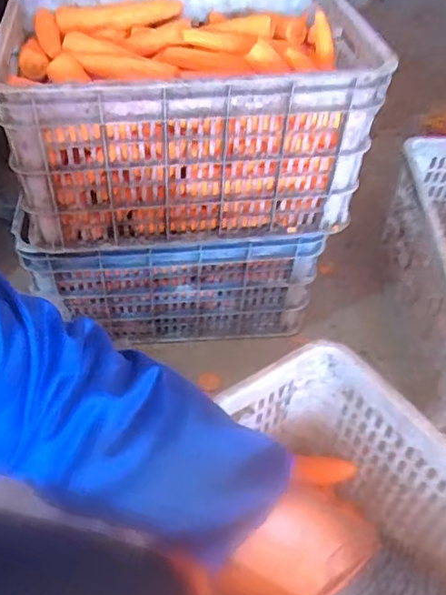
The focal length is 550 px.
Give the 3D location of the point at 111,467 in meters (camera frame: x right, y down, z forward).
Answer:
(-0.076, 0.114, 0.371)

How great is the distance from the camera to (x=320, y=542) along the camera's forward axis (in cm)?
37.6

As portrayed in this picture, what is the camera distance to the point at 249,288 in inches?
39.28

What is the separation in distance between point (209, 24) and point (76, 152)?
344 mm

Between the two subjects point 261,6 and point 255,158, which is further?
point 261,6

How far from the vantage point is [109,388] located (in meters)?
0.374

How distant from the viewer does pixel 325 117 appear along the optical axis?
755mm

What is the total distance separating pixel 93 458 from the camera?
14.60 inches

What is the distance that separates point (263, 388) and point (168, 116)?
37.4 centimetres

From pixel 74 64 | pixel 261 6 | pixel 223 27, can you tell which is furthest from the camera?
pixel 261 6

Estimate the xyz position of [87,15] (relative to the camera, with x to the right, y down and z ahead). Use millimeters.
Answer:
(-227, -473, 892)

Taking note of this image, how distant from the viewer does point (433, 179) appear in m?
1.190

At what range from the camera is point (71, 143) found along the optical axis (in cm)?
72.4

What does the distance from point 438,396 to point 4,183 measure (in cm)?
100.0

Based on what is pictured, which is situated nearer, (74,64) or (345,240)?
(74,64)

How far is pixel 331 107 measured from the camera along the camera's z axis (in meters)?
0.730

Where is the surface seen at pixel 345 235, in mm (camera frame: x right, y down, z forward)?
(271, -140, 1249)

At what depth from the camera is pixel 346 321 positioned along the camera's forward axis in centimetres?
117.4

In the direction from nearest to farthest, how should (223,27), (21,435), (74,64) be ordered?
(21,435)
(74,64)
(223,27)

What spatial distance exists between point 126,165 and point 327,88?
0.936 ft

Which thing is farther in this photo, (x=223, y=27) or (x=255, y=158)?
(x=223, y=27)

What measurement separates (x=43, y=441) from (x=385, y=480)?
543 mm

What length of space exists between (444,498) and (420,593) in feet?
1.260
